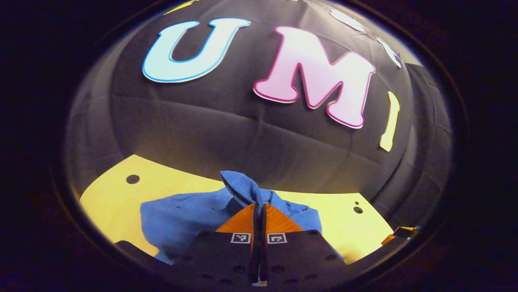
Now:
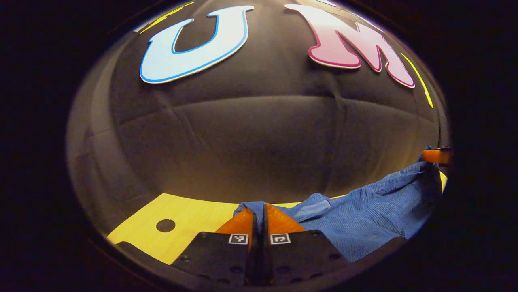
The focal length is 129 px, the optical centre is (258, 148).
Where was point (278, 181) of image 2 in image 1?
[206, 162]
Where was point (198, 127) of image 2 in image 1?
[170, 122]
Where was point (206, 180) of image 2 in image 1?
[168, 152]
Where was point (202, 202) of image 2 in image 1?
[162, 167]
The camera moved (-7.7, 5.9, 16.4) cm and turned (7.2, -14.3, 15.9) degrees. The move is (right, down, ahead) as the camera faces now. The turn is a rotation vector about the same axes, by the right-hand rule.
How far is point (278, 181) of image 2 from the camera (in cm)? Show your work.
In image 1: (206, 162)
Lens distortion: too large to triangulate
Depth by eye ≈ 22.9 cm
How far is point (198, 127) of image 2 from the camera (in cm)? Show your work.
In image 1: (170, 122)
Lens distortion: too large to triangulate
Depth by eye ≈ 20.8 cm
